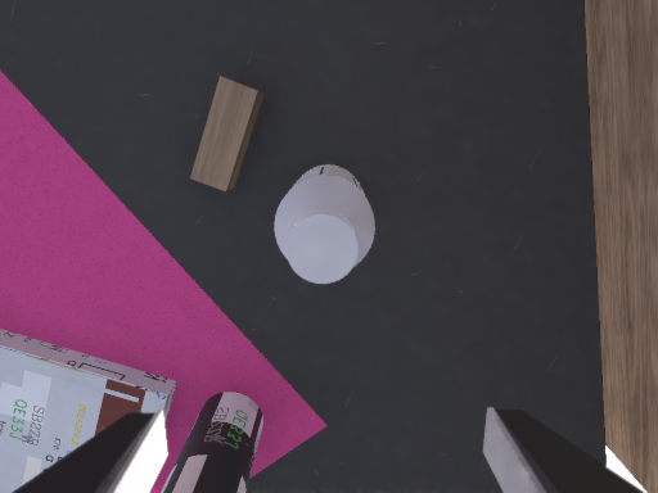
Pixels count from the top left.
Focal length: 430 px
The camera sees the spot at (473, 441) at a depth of 14.5 inches.
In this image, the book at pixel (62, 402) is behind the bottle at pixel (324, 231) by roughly 6.5 inches.
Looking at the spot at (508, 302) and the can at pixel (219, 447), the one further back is the spot at (508, 302).
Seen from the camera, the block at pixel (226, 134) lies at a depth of 11.2 inches.
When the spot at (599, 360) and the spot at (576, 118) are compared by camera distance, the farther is the spot at (599, 360).
